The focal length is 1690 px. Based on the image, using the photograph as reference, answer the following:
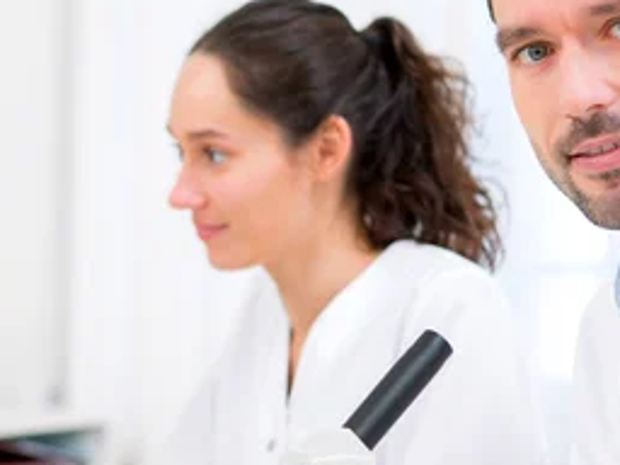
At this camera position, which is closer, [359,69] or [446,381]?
[446,381]

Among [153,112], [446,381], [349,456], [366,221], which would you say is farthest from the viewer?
[153,112]

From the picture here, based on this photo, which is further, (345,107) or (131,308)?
(131,308)

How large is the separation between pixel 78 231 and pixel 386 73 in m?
1.56

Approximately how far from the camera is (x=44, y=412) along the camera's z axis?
3371 mm

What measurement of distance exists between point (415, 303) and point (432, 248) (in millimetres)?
138

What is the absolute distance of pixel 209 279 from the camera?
3.37 metres

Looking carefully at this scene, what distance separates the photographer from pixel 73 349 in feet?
11.9

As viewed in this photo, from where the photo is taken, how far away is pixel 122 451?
3555 mm

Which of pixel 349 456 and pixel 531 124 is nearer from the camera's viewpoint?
pixel 349 456

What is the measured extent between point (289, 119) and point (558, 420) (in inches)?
37.0

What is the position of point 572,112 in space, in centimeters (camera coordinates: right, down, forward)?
(21, -9, 135)

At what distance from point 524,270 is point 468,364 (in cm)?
107

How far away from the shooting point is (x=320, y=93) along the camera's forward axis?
2.10 meters

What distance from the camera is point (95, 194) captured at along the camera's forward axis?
11.7 feet

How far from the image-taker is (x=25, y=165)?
367cm

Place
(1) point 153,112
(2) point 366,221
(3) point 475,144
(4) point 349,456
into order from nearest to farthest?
(4) point 349,456 < (2) point 366,221 < (3) point 475,144 < (1) point 153,112

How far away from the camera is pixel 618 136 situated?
1.36 meters

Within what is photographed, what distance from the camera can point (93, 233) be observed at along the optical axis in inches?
141

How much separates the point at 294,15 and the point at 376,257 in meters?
0.33

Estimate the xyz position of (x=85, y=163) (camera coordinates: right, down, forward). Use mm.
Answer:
(-476, -147, 3578)

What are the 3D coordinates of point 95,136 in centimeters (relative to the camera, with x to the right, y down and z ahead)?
(-45, -20, 357)

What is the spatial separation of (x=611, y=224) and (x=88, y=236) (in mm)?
2280
